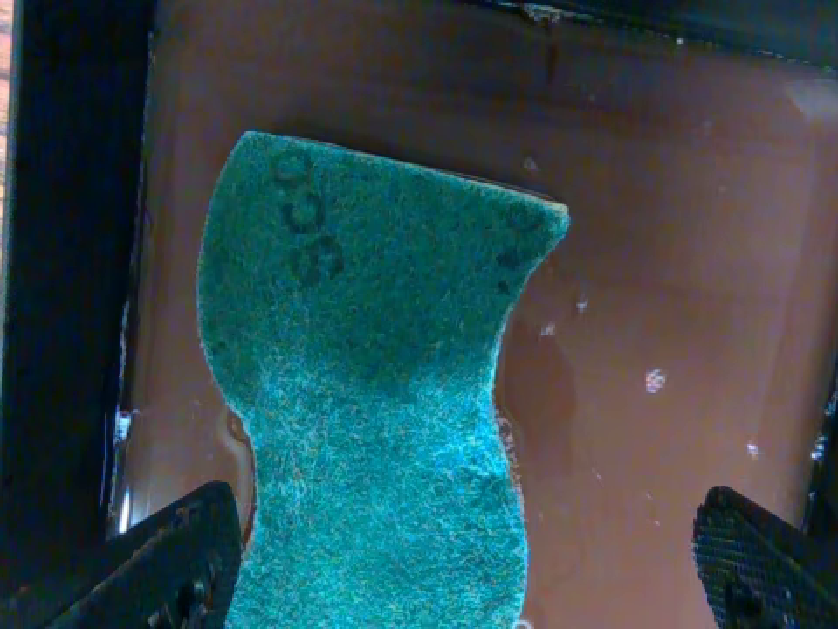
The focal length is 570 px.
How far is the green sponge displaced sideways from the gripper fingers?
That's 1.9 centimetres to the left.

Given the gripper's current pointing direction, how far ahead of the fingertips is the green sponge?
Roughly 4.0 centimetres.

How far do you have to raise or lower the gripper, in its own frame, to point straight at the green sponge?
Moving 3.2 centimetres up aligns it.

